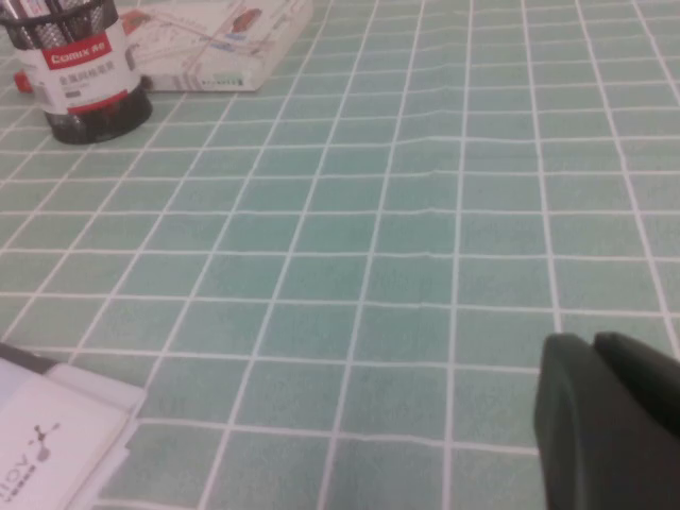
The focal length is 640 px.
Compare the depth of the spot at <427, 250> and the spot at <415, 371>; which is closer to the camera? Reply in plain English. The spot at <415, 371> is in front.
